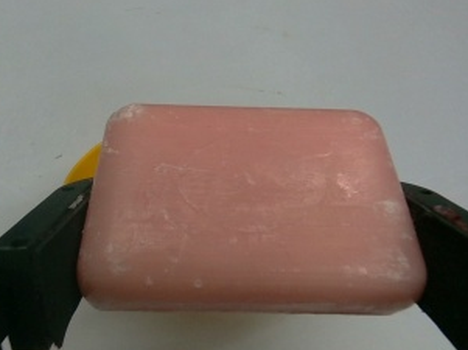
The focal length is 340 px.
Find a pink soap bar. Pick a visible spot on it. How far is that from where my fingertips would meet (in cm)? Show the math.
Where the fingertips would meet: at (235, 200), depth ~ 11.4 cm
Pink soap bar: at (249, 220), depth ~ 7.4 cm
Forward = object depth - fingertip depth = 7.4 - 11.4 = -4.0 cm
Right of the fingertips ~ 0.0 cm
Down from the fingertips ~ 0.2 cm
Straight-line distance = sqrt(forward**2 + right**2 + down**2) = sqrt((-4.0)**2 + 0.0**2 + 0.2**2) = 4.0 cm
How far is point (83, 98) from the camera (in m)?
0.235
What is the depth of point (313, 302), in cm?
6.9
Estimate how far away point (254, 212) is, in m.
0.075
